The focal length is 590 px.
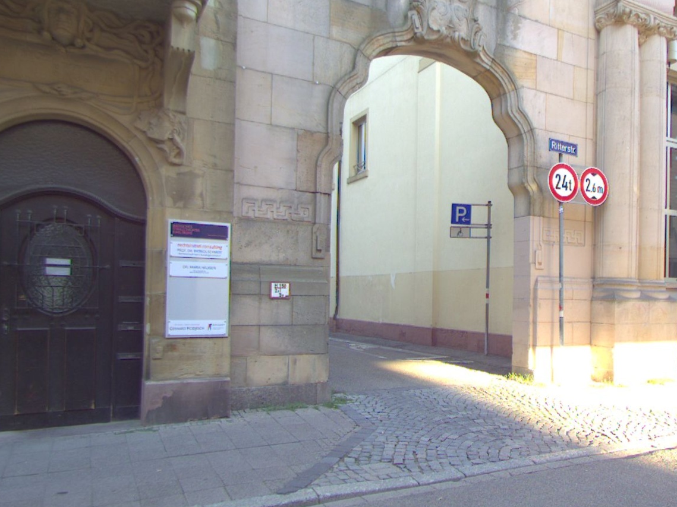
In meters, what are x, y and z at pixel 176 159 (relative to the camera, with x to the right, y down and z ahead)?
(-1.67, -0.94, 6.50)

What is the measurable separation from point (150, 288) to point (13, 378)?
148 cm

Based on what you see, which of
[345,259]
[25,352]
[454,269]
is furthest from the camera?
[345,259]

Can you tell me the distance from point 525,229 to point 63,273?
6.26 m

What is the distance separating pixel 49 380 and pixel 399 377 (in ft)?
14.7

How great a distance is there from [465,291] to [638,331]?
4153 millimetres

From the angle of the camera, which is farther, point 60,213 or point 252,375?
point 252,375

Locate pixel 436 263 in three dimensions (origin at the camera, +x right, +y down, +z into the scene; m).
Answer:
(2.34, 0.23, 13.64)

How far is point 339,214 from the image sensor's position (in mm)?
19190

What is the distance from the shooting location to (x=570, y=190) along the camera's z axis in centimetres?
883

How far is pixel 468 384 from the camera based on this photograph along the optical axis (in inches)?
323

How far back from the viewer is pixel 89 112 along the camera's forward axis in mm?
6295

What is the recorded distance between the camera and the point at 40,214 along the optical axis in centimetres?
630

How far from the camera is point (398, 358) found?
1065 centimetres

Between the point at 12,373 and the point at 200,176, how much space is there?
8.56 feet

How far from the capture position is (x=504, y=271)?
11351 millimetres

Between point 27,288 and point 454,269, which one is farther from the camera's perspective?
point 454,269

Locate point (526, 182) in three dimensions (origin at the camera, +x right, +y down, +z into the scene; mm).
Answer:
(2950, -1074, 8940)

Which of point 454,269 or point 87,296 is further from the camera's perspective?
point 454,269

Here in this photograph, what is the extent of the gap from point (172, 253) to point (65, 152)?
20.6 ft

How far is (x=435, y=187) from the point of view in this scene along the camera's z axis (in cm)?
1388

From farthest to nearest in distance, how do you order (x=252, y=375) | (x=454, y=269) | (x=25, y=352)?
1. (x=454, y=269)
2. (x=252, y=375)
3. (x=25, y=352)

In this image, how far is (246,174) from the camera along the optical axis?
7213 millimetres
